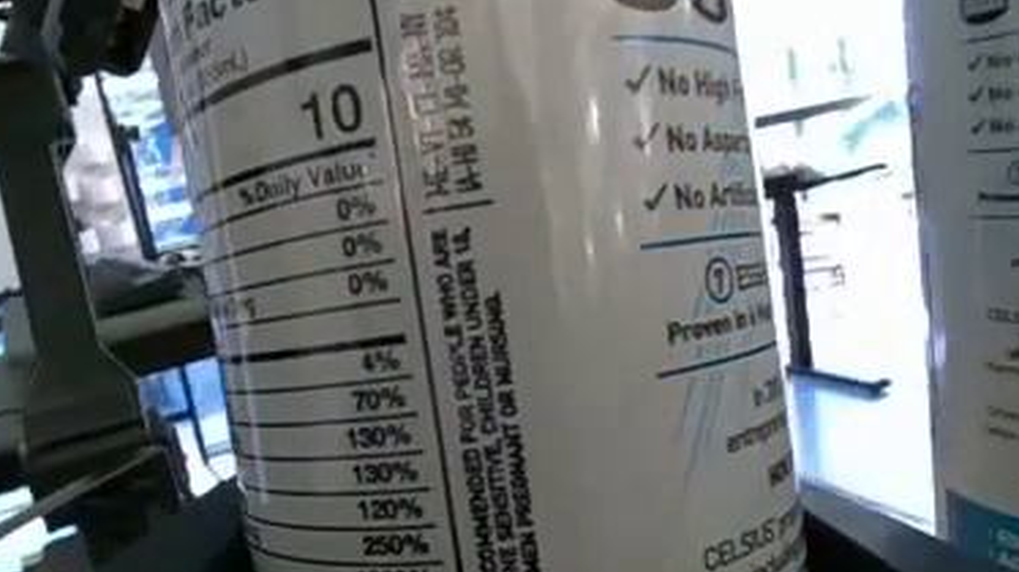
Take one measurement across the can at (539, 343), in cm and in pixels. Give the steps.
Real span ≈ 5.1 cm
Opposite edges: (227, 385), (773, 313)
Span in the image = √((773 - 227)² + (385 - 313)²) = 551 px
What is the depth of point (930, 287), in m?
0.15
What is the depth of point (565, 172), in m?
0.07
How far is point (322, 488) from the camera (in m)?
0.07
